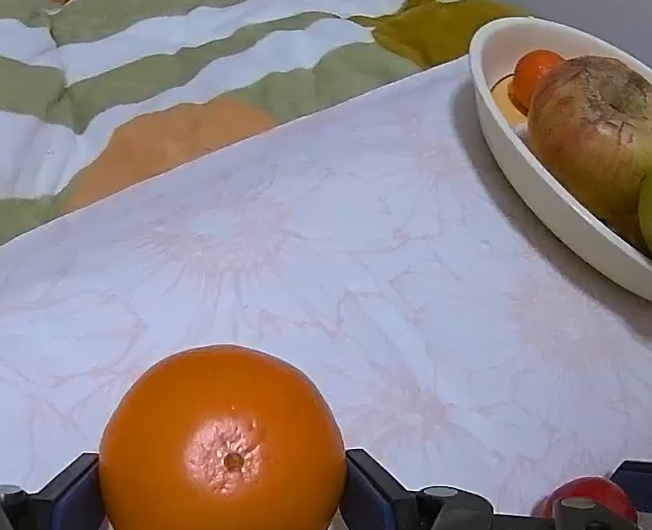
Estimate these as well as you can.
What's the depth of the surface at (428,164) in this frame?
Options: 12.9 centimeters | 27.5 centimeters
27.5 centimeters
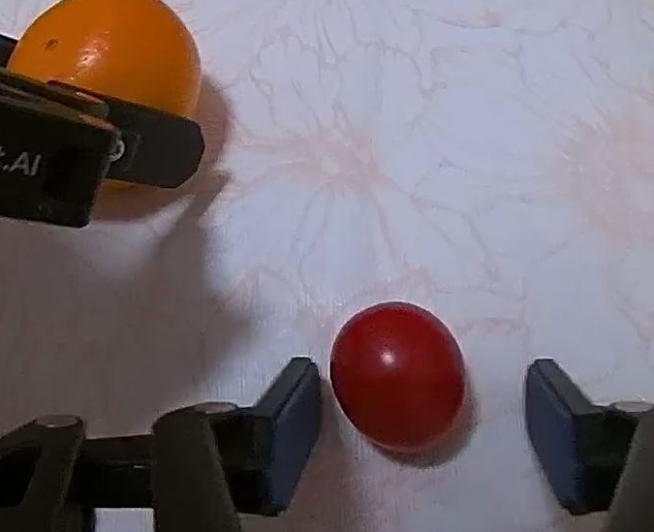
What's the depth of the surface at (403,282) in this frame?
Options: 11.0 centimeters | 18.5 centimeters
18.5 centimeters
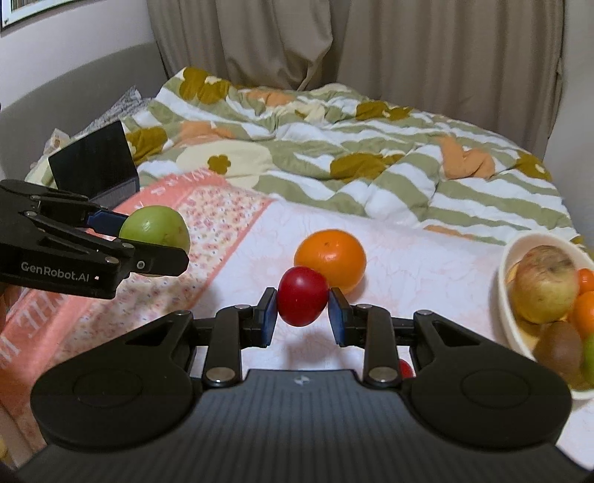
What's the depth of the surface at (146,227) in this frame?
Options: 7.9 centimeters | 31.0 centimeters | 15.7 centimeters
15.7 centimeters
